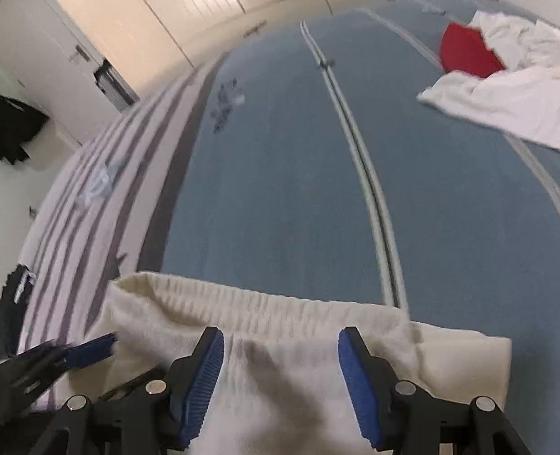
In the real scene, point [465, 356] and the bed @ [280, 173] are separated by 23 cm, point to point.
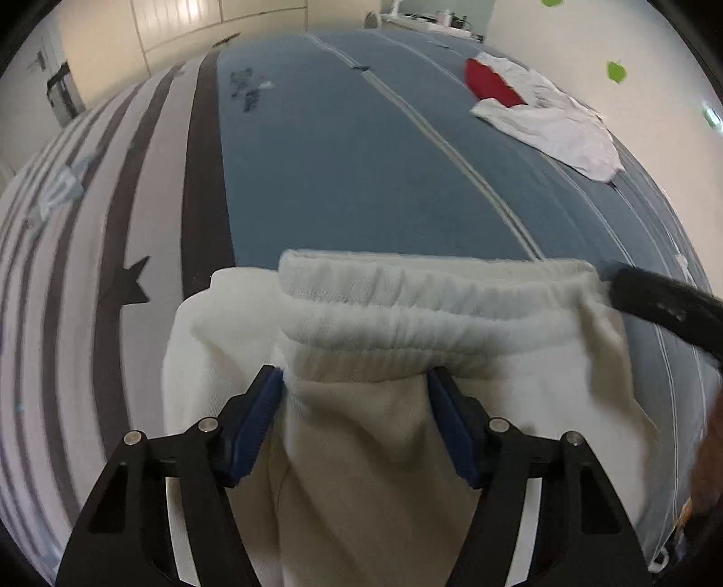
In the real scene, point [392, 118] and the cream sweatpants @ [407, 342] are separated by 29 cm, point to point.
